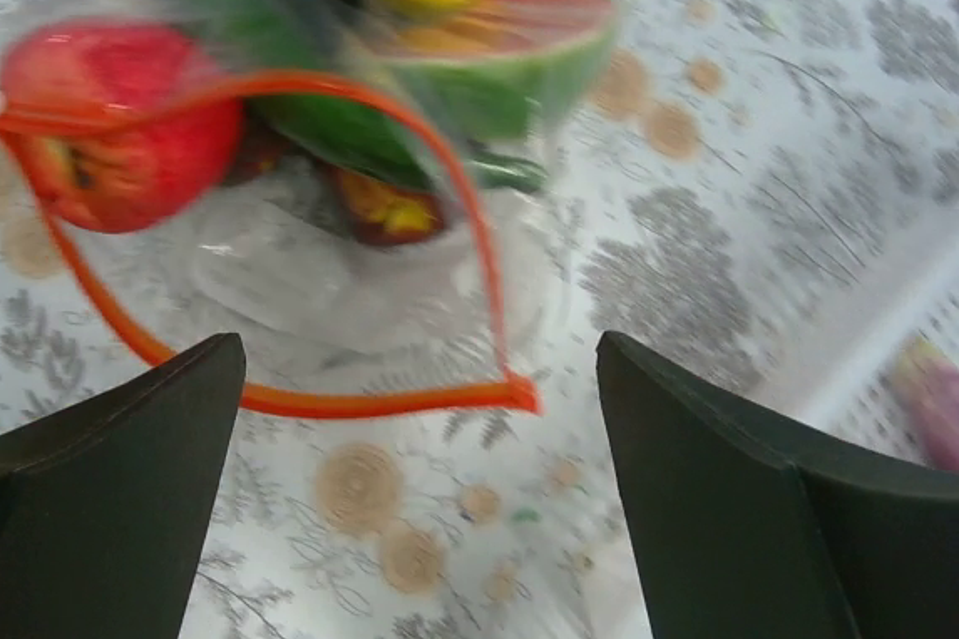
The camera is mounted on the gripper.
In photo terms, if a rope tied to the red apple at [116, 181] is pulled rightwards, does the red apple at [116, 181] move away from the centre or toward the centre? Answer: Toward the centre.
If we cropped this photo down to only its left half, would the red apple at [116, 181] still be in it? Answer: Yes.
